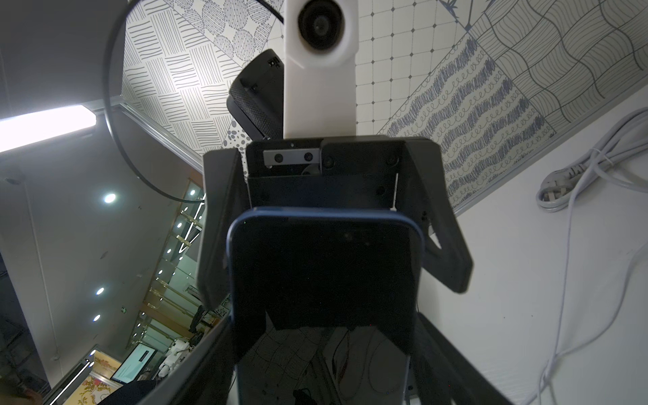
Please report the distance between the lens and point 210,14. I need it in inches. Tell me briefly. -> Point 210,14 lies at roughly 21.3in from the camera.
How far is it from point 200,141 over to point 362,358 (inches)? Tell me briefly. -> Between point 200,141 and point 362,358, the distance is 31.1in.
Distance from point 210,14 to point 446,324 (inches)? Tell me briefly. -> Point 210,14 lies at a distance from point 446,324 of about 31.7in.
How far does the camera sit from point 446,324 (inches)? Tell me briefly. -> In this image, the depth of point 446,324 is roughly 16.3in.
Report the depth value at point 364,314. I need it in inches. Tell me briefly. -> In this image, the depth of point 364,314 is roughly 3.3in.
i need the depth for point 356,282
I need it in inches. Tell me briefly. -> Point 356,282 is at a depth of 3.3in.
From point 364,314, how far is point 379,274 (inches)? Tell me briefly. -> The vector from point 364,314 to point 379,274 has a length of 0.6in.
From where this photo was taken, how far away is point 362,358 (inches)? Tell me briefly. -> From the viewpoint of this photo, point 362,358 is 3.4in away.
